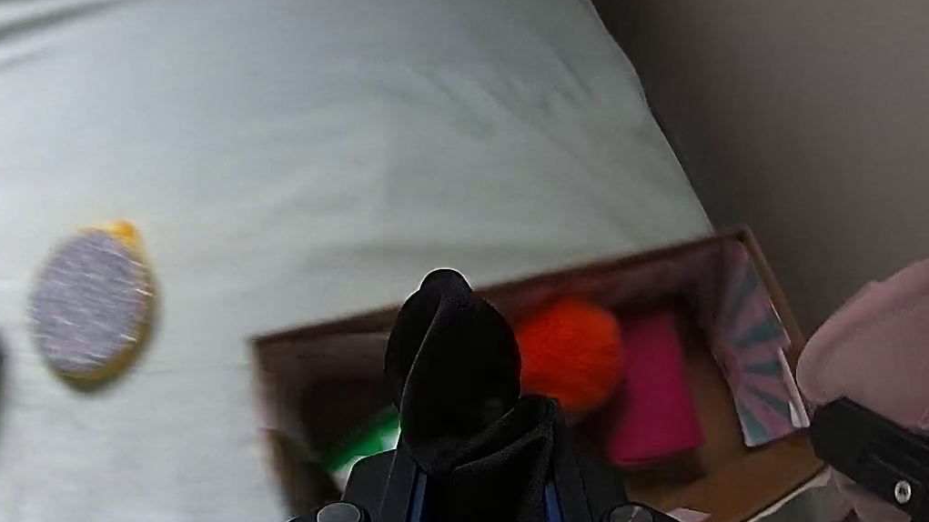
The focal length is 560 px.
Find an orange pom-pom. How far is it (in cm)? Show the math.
Pixel: (572, 350)
Opposite edges: (562, 295), (580, 419)
Size in the image = √((580 − 562)² + (419 − 295)²) = 125 px
Actual size ≈ 7.0 cm
Distance from the camera = focal length × actual size ÷ size in the image = 560 × 7.0 ÷ 125 = 31.4 cm
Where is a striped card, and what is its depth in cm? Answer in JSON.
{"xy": [757, 342], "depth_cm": 31.6}
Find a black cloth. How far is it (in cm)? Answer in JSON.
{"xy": [461, 406], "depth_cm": 10.4}
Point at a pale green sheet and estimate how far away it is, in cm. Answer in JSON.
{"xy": [212, 78], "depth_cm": 39.7}
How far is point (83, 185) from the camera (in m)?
0.345
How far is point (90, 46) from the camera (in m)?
0.381
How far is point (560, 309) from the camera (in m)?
0.308
